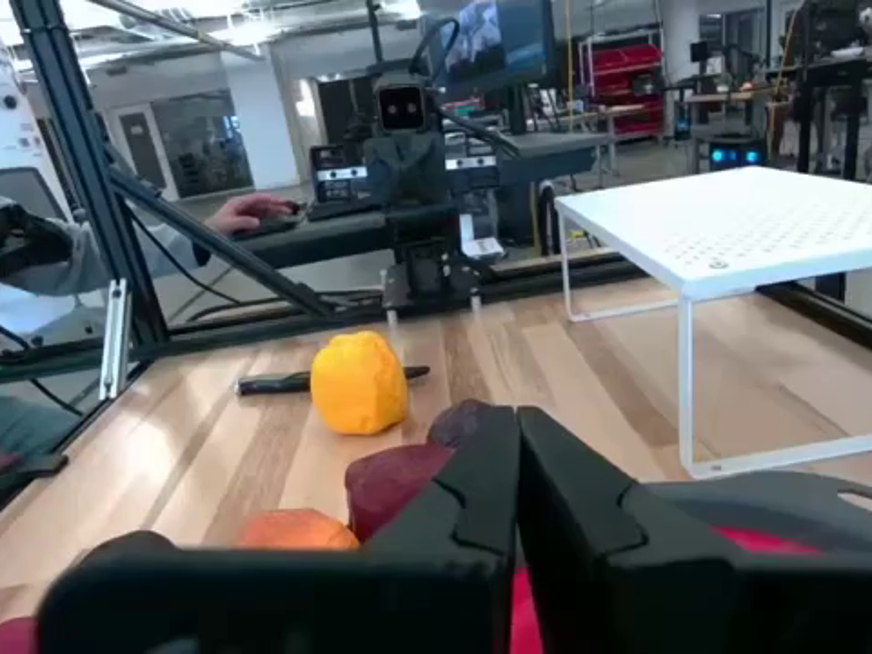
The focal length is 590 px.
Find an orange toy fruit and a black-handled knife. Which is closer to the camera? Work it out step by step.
Orange toy fruit: pixel (356, 371), depth ≈ 46.9 cm
Black-handled knife: pixel (264, 384), depth ≈ 60.0 cm
Depths: 46.9 < 60.0
Closer: orange toy fruit
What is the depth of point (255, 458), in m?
0.481
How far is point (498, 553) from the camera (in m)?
0.057
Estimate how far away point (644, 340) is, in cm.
57.9
